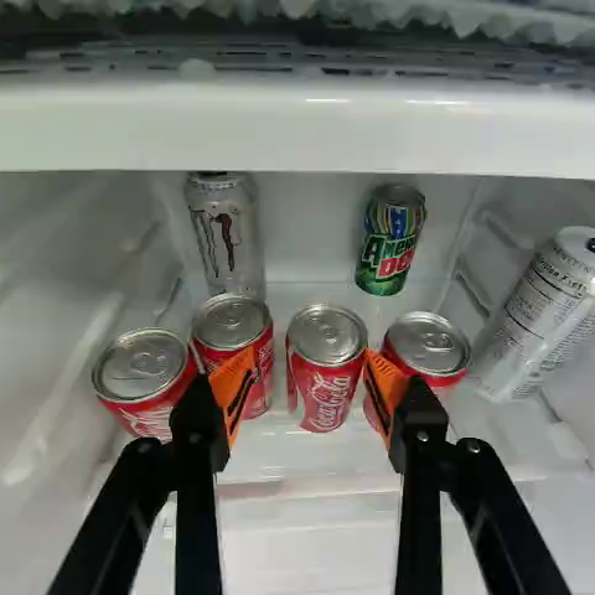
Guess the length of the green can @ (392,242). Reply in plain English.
It's 125 millimeters long.
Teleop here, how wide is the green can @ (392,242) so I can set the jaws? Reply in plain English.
60 millimeters, roughly.
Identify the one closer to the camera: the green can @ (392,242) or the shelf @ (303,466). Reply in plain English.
The shelf is nearer.
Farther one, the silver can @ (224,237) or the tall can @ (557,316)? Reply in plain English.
The silver can, it's more distant.
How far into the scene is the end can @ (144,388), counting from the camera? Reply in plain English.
It's 170 millimeters away.
